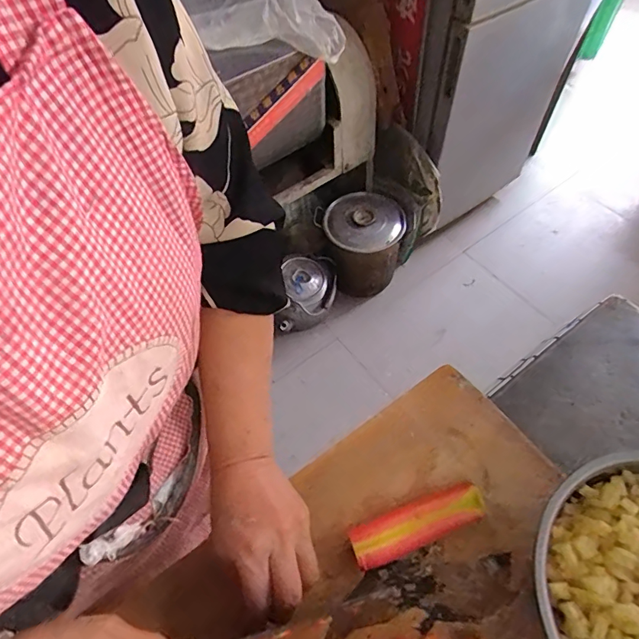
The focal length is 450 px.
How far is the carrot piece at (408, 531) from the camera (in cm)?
42.0
